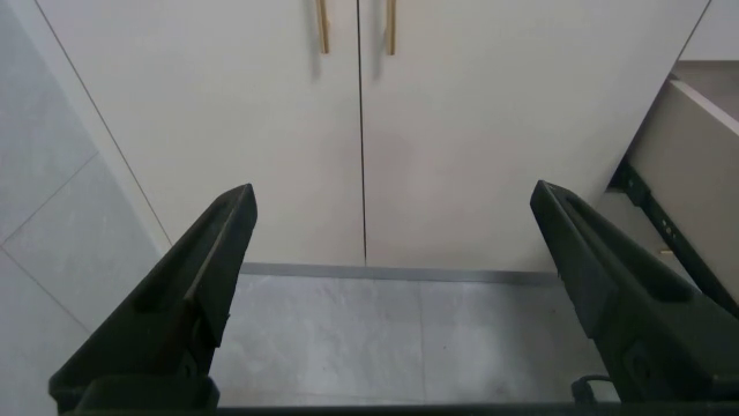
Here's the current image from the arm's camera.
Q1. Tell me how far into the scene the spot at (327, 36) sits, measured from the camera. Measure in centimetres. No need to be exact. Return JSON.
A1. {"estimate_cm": 47}

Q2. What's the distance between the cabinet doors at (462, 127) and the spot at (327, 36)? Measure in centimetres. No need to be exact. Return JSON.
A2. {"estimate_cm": 24}

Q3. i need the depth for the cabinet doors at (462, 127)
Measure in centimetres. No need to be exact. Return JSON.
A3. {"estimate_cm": 58}

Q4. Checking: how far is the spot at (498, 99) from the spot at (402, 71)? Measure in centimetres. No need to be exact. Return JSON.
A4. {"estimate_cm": 15}

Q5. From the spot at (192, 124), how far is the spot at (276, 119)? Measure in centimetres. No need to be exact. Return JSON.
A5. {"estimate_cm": 14}

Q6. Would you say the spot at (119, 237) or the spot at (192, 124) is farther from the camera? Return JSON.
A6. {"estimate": "spot at (119, 237)"}

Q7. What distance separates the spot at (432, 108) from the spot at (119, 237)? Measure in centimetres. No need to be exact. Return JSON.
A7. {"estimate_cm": 62}

